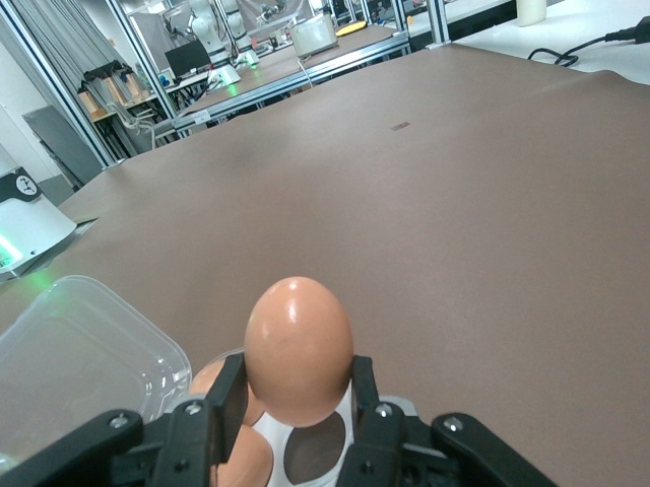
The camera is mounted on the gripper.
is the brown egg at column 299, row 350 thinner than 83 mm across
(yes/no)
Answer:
yes
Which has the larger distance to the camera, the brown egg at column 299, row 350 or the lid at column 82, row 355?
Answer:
the lid
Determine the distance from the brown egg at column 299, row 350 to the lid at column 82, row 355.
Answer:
14.2 cm
